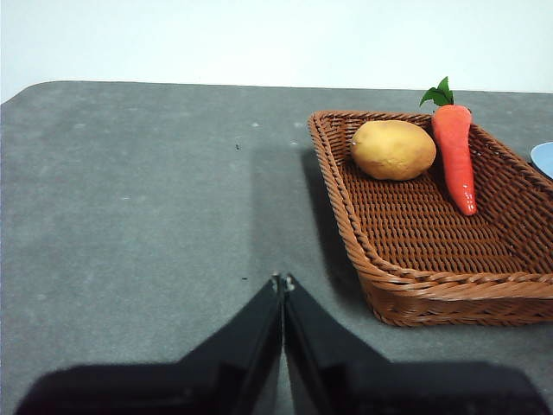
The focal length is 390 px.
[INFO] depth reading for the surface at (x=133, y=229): 34 cm
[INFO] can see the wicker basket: Y
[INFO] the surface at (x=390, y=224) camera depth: 36 cm
